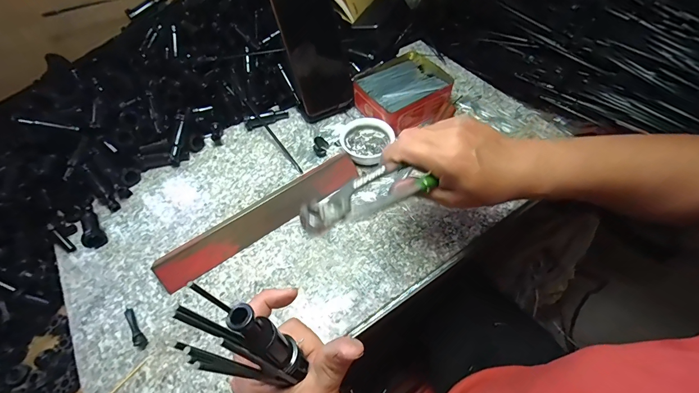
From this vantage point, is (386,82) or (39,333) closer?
(39,333)

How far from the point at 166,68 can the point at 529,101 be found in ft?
1.898

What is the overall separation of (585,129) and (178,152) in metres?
0.595

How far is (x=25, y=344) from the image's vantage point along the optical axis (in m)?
0.367

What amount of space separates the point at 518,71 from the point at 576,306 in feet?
3.066

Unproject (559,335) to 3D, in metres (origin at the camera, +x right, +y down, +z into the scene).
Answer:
(0.666, 0.441, 1.073)

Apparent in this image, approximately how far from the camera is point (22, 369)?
35.3 cm

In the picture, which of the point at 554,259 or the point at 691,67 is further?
the point at 554,259

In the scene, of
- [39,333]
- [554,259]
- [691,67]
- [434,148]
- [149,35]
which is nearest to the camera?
[434,148]

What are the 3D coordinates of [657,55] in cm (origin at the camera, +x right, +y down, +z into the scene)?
(42.8, -19.6, 47.0)

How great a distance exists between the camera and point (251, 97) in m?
0.516

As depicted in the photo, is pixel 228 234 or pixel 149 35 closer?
pixel 228 234

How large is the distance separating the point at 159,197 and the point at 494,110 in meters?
0.497

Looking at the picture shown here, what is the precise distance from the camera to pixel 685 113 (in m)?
0.448

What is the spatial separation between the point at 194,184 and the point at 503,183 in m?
0.384

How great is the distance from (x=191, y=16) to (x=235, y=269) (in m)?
0.398

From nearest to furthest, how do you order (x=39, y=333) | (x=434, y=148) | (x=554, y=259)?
1. (x=434, y=148)
2. (x=39, y=333)
3. (x=554, y=259)

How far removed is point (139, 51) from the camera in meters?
0.544

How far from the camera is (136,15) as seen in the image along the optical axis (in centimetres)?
54.7

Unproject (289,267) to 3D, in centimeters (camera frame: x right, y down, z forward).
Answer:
(-6.8, 8.1, 38.3)

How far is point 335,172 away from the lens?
44.6 cm

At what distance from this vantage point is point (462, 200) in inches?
11.61

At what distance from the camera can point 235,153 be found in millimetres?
493
